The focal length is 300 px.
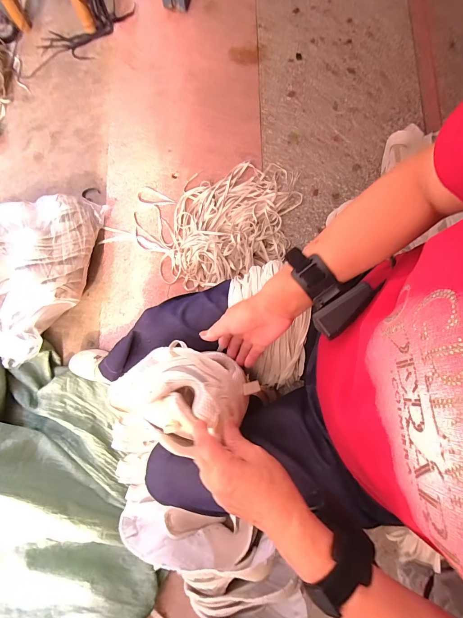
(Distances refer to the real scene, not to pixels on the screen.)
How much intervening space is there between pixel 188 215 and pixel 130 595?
1.00 m

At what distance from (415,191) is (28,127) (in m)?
1.27

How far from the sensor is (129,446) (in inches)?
27.89

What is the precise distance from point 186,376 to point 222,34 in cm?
132.2

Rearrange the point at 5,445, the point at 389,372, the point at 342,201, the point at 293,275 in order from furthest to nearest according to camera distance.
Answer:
the point at 342,201 → the point at 5,445 → the point at 293,275 → the point at 389,372

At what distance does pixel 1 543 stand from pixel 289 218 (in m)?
1.12

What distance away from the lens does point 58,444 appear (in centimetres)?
78.7

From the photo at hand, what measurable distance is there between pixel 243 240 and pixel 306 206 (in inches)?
9.60

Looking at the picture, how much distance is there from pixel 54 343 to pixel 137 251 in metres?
0.37

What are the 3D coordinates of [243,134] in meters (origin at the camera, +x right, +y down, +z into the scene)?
(0.041, -0.575, 0.983)

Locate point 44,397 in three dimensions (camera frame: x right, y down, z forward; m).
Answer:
(-0.505, 0.238, 0.806)

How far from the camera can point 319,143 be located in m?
0.98

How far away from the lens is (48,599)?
695 millimetres

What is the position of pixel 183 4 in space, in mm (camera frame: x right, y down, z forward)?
(-168, -1067, 1047)

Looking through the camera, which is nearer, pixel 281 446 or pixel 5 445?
pixel 281 446

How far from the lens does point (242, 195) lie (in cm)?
93.1

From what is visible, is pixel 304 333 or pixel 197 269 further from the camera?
pixel 197 269

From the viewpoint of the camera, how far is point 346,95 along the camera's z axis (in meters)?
1.03

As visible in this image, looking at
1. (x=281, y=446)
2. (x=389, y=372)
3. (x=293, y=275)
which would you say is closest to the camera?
(x=389, y=372)

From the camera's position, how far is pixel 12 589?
2.260 ft

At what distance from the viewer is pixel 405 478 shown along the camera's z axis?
0.701 feet

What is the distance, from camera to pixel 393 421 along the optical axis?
0.757 ft

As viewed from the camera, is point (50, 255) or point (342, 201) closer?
point (50, 255)
